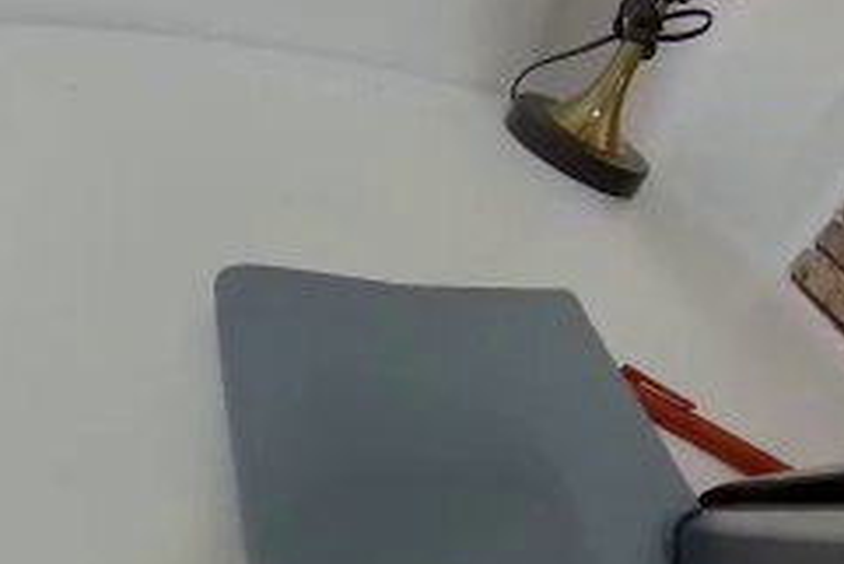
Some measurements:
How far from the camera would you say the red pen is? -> 8.1 inches
